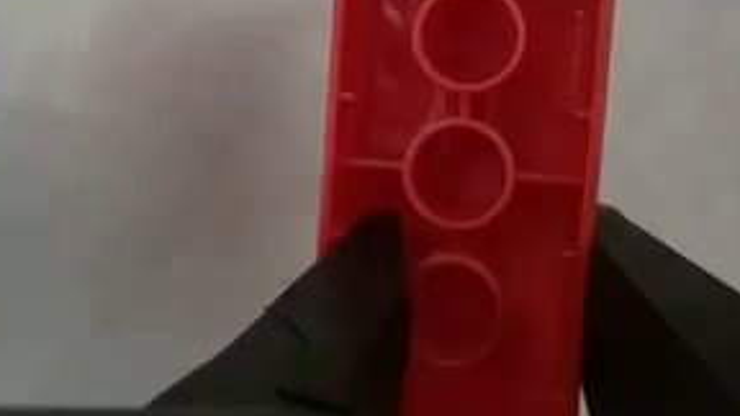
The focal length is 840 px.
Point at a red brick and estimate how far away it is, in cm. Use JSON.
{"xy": [468, 157], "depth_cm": 9.8}
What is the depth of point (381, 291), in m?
0.082
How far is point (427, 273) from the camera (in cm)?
9.8
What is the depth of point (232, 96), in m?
0.145
